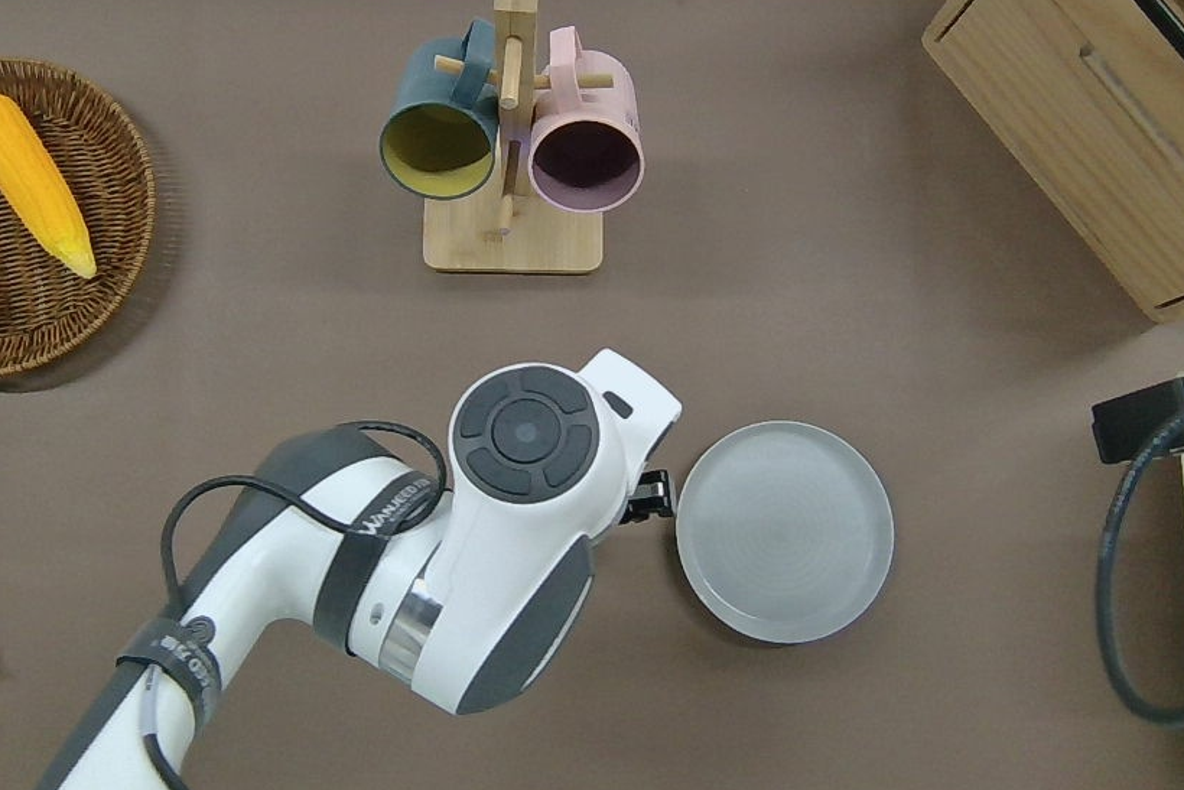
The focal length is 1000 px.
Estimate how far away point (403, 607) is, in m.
0.479
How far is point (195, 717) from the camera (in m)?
0.452
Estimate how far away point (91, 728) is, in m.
0.416
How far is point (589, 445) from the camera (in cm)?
46.3
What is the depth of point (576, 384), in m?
0.481
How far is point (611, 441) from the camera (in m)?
0.483
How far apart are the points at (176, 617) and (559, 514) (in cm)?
18.0
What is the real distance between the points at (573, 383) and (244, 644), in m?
0.204
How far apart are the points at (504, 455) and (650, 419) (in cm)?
17.3
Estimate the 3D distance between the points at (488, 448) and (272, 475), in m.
0.119
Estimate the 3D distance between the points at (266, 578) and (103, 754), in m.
0.106
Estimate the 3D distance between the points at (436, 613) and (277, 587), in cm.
8.4
